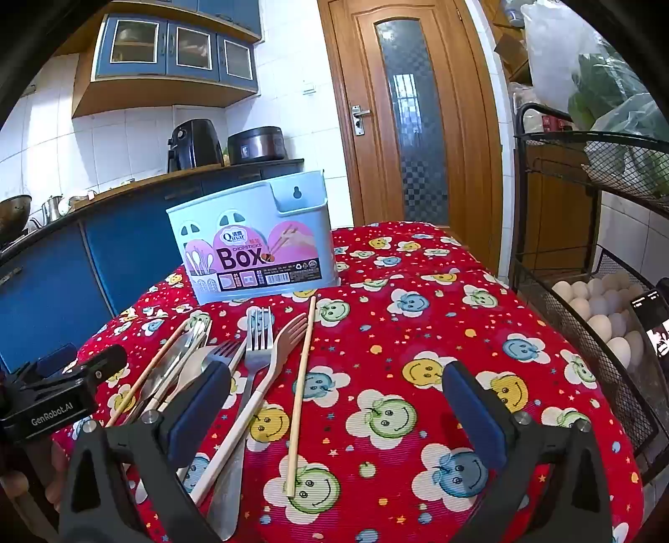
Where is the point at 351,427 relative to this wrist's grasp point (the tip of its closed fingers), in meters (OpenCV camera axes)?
(0.008, 0.040, 0.000)

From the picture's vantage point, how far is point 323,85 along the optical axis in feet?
3.685

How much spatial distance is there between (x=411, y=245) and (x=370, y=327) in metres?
0.230

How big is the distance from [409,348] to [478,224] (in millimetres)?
1348

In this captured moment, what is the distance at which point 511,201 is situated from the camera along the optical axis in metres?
1.083

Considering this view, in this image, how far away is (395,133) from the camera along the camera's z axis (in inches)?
45.72

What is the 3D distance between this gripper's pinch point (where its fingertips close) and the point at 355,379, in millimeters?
43

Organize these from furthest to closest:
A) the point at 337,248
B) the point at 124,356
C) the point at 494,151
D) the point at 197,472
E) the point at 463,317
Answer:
1. the point at 494,151
2. the point at 337,248
3. the point at 463,317
4. the point at 124,356
5. the point at 197,472

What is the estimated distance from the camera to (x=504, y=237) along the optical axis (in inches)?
46.85

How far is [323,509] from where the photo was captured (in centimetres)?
8.7

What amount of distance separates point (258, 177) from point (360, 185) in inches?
22.79

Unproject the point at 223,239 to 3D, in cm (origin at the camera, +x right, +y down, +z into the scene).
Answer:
(-12.2, -5.5, 25.5)

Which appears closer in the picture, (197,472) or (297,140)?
(197,472)

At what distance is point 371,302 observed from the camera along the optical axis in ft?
0.788

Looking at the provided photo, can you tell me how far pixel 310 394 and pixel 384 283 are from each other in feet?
0.474

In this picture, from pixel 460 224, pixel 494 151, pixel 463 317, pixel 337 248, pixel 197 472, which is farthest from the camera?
pixel 460 224

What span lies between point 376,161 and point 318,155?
0.345 meters

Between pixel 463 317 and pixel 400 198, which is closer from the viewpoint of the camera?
pixel 463 317

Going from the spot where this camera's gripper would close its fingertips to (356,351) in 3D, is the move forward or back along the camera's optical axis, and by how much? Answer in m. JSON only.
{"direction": "forward", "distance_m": 0.063}

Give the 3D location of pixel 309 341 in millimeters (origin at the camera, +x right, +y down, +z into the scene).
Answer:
(-21, 40, 202)

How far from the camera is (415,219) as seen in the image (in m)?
1.364

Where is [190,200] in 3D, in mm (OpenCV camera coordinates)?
(-491, -305, 730)

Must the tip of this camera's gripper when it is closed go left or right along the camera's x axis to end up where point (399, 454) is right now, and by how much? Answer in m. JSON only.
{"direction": "right", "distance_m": 0.032}

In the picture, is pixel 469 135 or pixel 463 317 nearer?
pixel 463 317

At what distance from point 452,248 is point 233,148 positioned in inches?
50.36

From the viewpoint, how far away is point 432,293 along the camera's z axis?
23.8 centimetres

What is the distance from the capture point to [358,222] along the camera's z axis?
1467 millimetres
